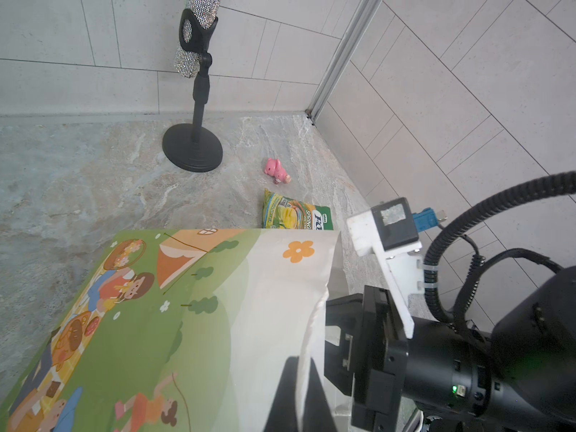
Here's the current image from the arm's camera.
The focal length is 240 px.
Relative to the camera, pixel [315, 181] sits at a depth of 24.6 inches.
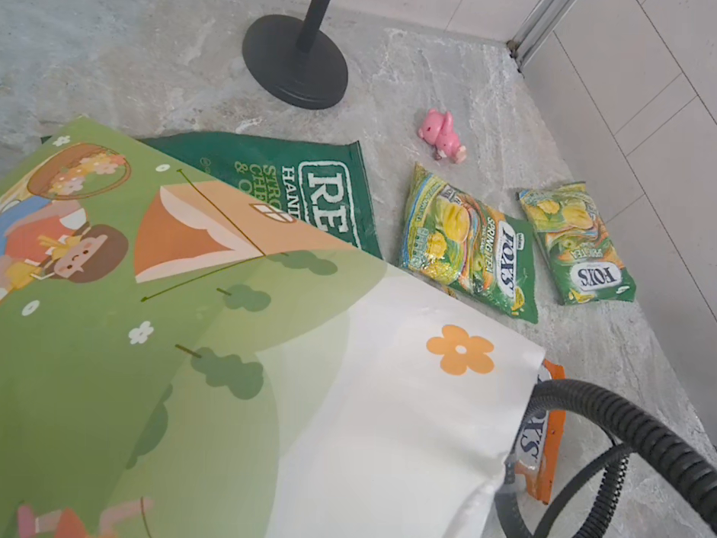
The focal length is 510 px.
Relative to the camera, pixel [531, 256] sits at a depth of 23.3 inches.
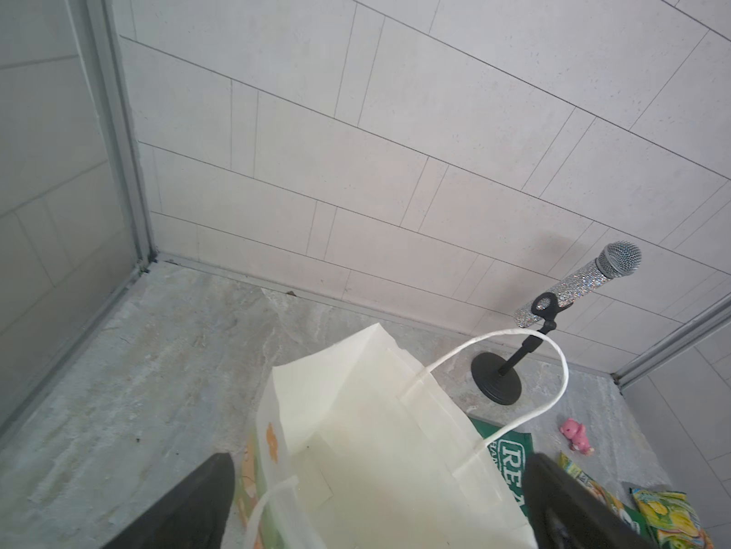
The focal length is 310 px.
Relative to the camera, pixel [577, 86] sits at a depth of 17.1 inches.
